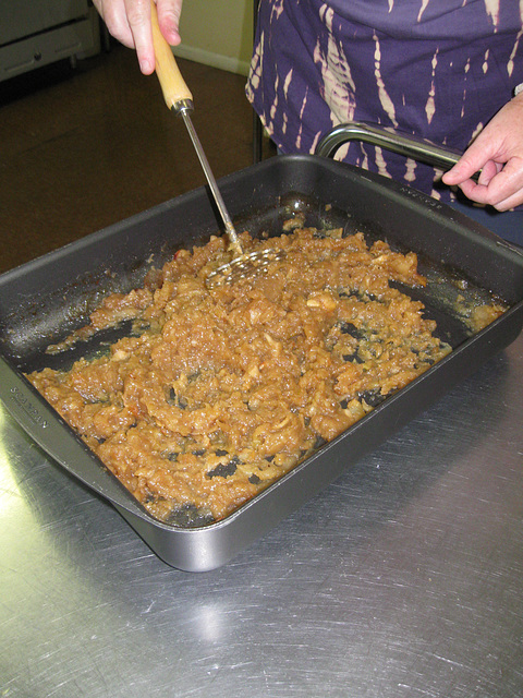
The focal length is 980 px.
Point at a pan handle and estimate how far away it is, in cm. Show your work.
Pixel: (388, 143)
Endpoints: (327, 133), (460, 156)
Size in the image = √((460 - 327)² + (156 - 133)²) = 135 px
Physical size ≈ 11.9 cm
Distance = focal length · physical size / size in the image = 980 · 11.9 / 135 = 86.4 cm
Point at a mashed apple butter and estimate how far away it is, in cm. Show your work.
Pixel: (244, 365)
Endpoints: (84, 437), (424, 284)
Size in the image = √((424 - 84)² + (437 - 284)²) = 373 px
Physical size ≈ 30.5 cm
Distance = focal length · physical size / size in the image = 980 · 30.5 / 373 = 80.1 cm
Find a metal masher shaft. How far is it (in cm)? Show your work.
Pixel: (211, 181)
Endpoints: (182, 107), (240, 253)
Size in the image = √((240 - 182)² + (253 - 107)²) = 157 px
Physical size ≈ 13.5 cm
Distance = focal length · physical size / size in the image = 980 · 13.5 / 157 = 84.3 cm
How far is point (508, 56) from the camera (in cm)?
86.6
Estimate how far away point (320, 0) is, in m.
0.874
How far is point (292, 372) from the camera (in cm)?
79.9
